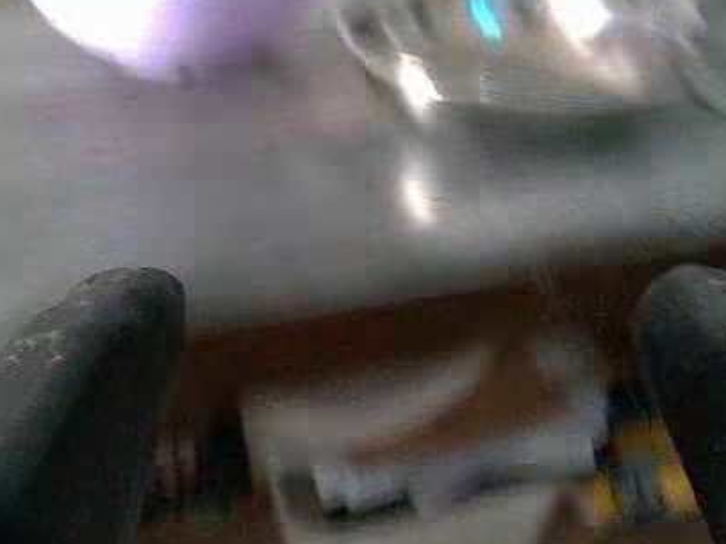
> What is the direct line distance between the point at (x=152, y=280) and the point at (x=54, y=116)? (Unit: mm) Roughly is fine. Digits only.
174
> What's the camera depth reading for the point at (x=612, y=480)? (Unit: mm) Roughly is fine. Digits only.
845
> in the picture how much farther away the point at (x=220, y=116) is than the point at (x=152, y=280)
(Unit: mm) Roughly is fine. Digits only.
151
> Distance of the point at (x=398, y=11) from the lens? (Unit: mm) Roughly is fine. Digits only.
268
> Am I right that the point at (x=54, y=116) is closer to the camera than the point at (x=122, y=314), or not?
no
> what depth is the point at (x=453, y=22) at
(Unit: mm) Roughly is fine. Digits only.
281
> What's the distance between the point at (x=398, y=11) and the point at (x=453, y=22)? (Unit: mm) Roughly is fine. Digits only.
26
